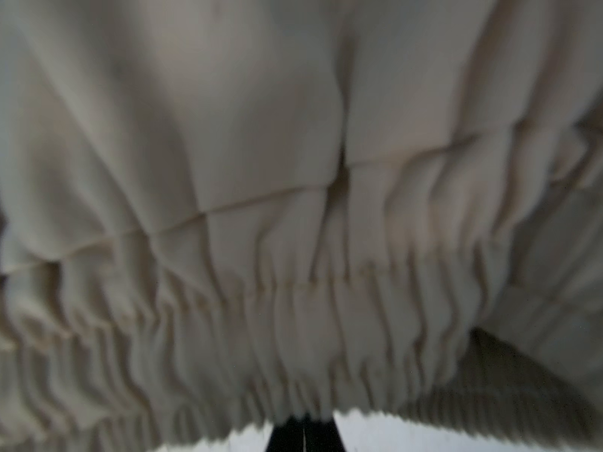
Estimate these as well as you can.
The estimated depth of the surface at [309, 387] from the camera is 6 cm.
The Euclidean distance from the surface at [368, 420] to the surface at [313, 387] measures 7 cm.
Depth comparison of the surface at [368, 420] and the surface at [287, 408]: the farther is the surface at [368, 420].
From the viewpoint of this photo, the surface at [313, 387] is 6 cm away.
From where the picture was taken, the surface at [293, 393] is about 6 cm away.
